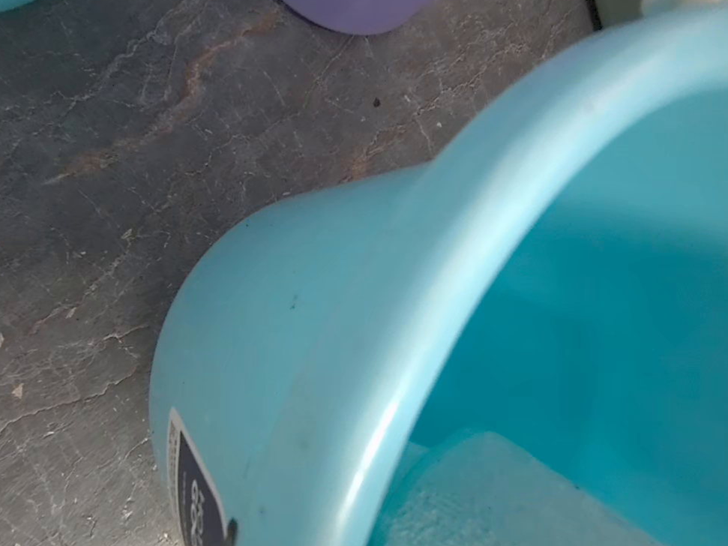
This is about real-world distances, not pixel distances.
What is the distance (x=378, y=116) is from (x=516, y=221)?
11.71 inches

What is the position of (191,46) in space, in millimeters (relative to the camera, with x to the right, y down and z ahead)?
(-101, -122, 285)

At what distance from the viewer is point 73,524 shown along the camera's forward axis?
8.49 inches

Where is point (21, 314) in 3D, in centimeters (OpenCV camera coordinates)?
(-16.5, 1.8, 21.7)

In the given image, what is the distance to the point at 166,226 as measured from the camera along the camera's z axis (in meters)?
0.262

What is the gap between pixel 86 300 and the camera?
0.234 m

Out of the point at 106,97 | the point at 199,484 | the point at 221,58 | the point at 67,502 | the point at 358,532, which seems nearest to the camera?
the point at 358,532

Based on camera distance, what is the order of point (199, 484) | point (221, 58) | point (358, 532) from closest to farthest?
point (358, 532), point (199, 484), point (221, 58)

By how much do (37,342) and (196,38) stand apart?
0.599ft

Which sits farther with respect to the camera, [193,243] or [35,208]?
[193,243]

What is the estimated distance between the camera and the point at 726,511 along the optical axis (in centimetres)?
16.7

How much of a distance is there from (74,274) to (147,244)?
0.040 metres

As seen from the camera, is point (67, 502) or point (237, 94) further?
point (237, 94)

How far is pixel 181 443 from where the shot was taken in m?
0.118

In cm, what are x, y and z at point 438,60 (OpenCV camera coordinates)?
(4.9, -14.1, 38.5)

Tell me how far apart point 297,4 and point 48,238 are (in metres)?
0.198

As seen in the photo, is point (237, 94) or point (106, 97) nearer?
point (106, 97)

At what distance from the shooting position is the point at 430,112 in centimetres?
37.4

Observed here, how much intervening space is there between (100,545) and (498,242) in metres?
0.248

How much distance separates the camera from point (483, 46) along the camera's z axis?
0.410 metres

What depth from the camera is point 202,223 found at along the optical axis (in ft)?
0.895

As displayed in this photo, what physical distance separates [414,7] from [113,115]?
0.627 feet

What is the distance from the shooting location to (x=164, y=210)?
0.263 m
